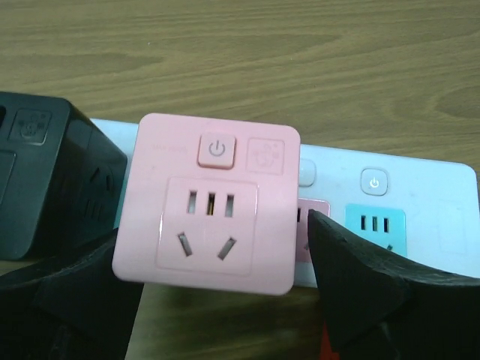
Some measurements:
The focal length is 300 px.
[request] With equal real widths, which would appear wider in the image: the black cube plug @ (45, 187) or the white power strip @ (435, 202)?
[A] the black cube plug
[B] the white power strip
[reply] A
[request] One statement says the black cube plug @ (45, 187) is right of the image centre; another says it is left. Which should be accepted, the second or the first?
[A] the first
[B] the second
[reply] B
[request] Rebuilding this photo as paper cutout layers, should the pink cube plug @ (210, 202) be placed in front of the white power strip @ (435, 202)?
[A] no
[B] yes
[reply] B
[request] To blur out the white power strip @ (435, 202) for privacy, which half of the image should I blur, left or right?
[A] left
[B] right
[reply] B
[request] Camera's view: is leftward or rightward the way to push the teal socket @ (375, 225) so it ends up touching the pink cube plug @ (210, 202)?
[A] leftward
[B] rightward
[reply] A
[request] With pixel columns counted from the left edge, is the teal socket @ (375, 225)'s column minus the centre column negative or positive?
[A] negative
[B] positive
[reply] B
